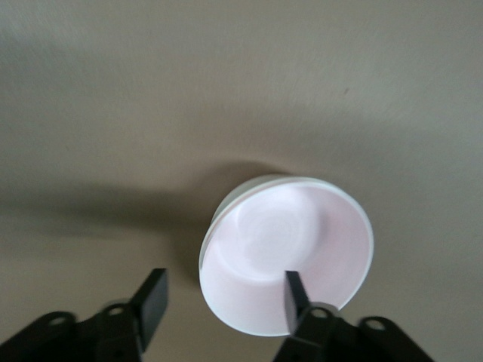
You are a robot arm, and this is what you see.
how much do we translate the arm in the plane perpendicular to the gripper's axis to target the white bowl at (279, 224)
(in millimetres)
Right by 38 millimetres and up by 26 millimetres
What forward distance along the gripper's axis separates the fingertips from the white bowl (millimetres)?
64 millimetres
